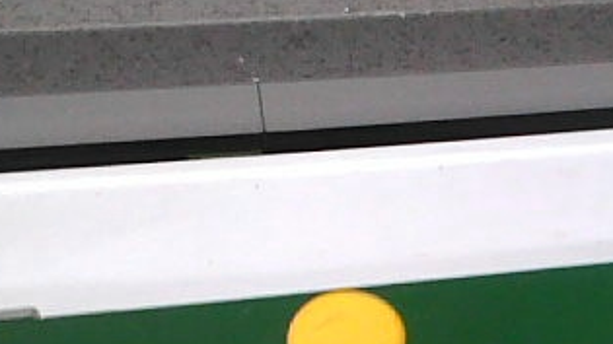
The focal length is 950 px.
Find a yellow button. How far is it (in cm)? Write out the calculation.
Pixel: (345, 339)
Edges: (288, 340), (405, 340)
Apparent size = 405 - 288 = 117 px
Actual size ≈ 3.7 cm
Depth = focal length * actual size / apparent size = 950 * 3.7 / 117 = 30.0 cm
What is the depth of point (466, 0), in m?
0.51
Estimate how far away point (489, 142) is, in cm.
58.0
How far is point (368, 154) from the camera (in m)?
0.57
